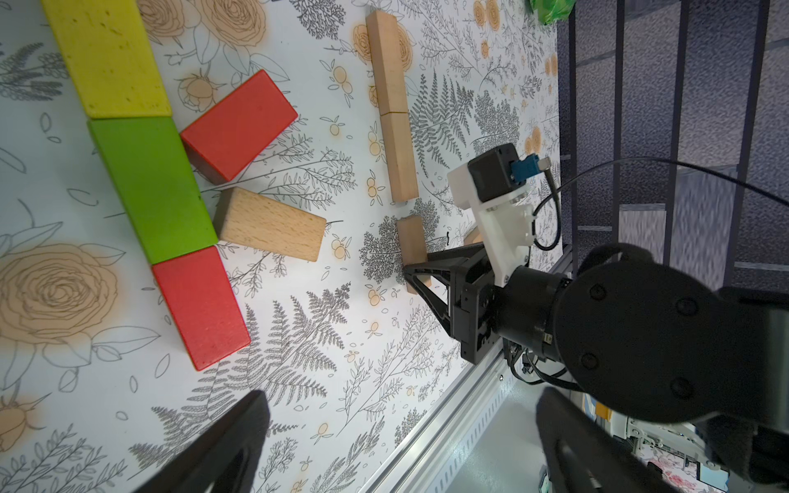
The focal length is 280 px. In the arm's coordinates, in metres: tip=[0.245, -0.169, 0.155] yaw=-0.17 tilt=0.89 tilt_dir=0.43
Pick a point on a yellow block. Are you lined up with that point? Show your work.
Yellow block: at (97, 28)
Where the gripper would land, going straight down: (256, 321)
Error right in the picture ≈ -0.073 m
Error up in the picture ≈ 0.134 m
Picture right, in the arm's axes = (cos(yaw), sin(yaw)) = (cos(-0.17), sin(-0.17)) = (0.986, -0.169)
Picture up, in the arm's axes = (-sin(yaw), cos(yaw)) = (0.169, 0.986)
Move = error right × picture right + error up × picture up = -0.073 × (0.986, -0.169) + 0.134 × (0.169, 0.986) = (-0.049, 0.144) m
New position = tip + move = (0.245, -0.169) + (-0.049, 0.144) = (0.196, -0.025) m
Distance to move = √((-0.049)² + 0.144²) = 0.152 m
Lined up (within 0.02 m)? 0.152 ≥ 0.02, so no
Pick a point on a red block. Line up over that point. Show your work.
Red block: at (193, 281)
Where the gripper would land, going straight down: (256, 321)
Error right in the picture ≈ -0.040 m
Error up in the picture ≈ 0.033 m
Picture right, in the arm's axes = (cos(yaw), sin(yaw)) = (cos(-0.17), sin(-0.17)) = (0.986, -0.169)
Picture up, in the arm's axes = (-sin(yaw), cos(yaw)) = (0.169, 0.986)
Move = error right × picture right + error up × picture up = -0.040 × (0.986, -0.169) + 0.033 × (0.169, 0.986) = (-0.034, 0.039) m
New position = tip + move = (0.245, -0.169) + (-0.034, 0.039) = (0.211, -0.130) m
Distance to move = √((-0.034)² + 0.039²) = 0.052 m
Already lined up (within 0.02 m)? 0.052 ≥ 0.02, so no
